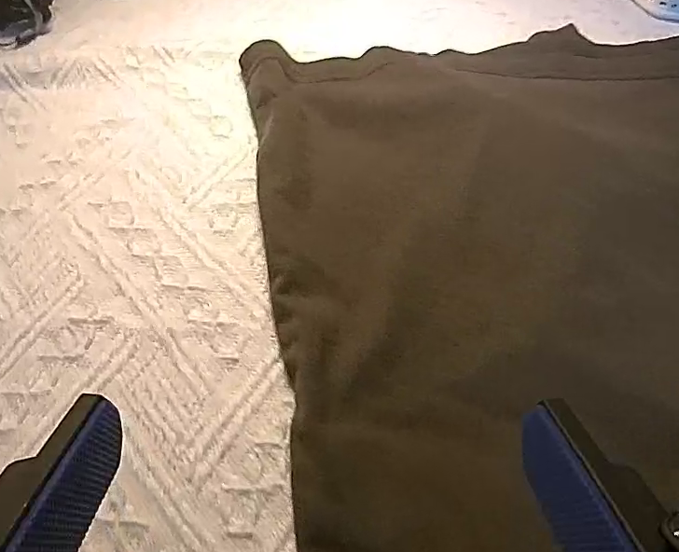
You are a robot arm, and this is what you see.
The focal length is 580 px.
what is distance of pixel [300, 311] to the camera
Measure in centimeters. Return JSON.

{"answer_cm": 18.3}

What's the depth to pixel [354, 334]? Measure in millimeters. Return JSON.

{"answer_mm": 175}

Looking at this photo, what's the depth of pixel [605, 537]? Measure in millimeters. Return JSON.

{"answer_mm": 75}

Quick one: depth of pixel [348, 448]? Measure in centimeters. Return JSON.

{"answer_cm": 15.7}

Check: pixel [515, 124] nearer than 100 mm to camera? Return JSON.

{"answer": false}

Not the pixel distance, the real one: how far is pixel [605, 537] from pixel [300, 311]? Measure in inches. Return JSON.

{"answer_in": 4.9}

